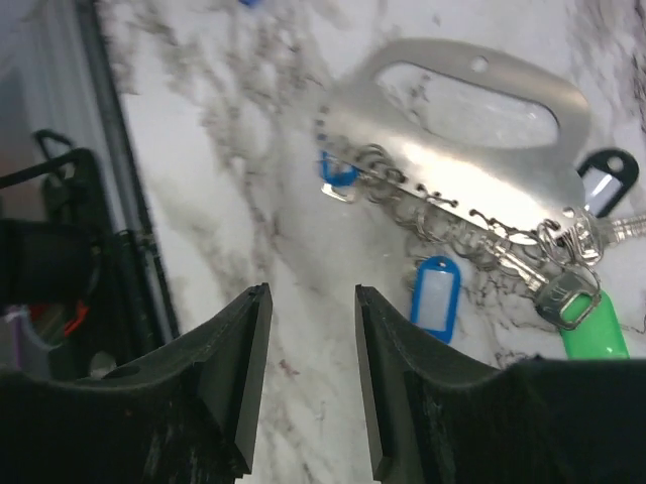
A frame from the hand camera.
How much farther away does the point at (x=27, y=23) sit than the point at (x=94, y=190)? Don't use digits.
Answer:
nine centimetres
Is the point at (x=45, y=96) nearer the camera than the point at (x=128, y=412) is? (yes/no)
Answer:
no
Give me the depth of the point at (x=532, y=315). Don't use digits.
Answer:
eighteen centimetres
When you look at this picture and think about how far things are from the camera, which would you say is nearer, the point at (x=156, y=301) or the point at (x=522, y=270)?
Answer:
the point at (x=522, y=270)
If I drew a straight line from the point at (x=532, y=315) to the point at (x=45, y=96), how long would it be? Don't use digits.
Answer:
forty-six centimetres
